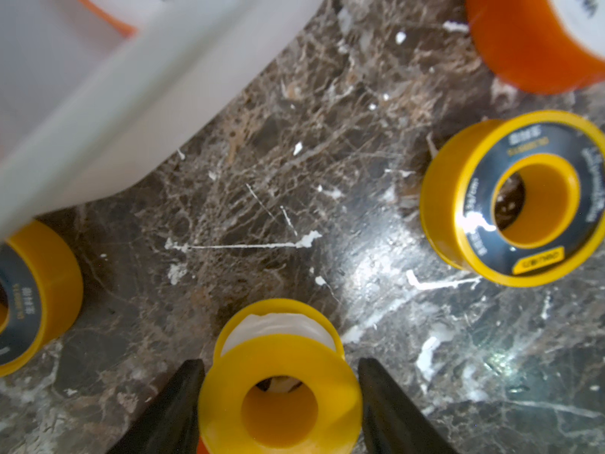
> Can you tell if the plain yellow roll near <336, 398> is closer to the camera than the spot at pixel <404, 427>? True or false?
False.
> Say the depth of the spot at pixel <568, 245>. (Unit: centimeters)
9.5 cm from the camera.
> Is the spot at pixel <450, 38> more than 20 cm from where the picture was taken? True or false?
False.
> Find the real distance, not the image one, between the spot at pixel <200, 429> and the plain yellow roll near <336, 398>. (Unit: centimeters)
They're about 4.7 cm apart.
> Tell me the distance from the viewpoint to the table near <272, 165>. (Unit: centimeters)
Its depth is about 9.8 cm.
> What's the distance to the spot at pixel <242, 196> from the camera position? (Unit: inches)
About 3.9 in.
